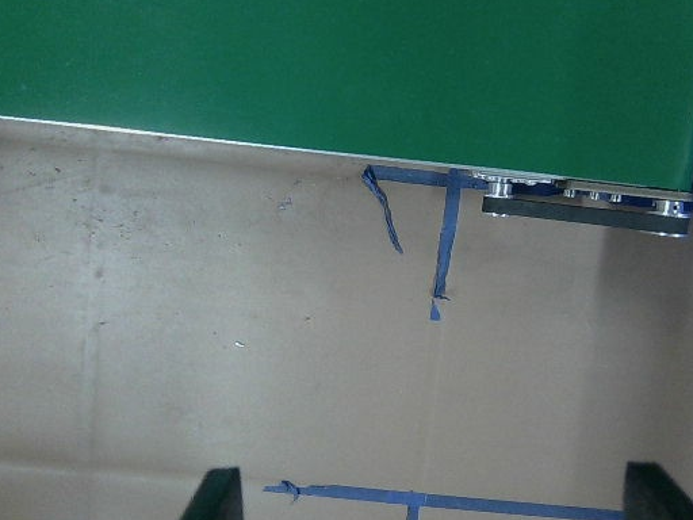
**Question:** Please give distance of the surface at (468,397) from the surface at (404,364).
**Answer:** That's roughly 2.1 inches.

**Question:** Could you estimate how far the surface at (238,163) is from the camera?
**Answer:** Roughly 17.6 inches from the viewpoint.

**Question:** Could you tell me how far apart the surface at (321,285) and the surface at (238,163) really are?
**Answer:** That's roughly 4.1 inches.

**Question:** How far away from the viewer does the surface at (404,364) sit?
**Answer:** Somewhere near 18.1 inches.

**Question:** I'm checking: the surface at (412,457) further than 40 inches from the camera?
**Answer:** No.

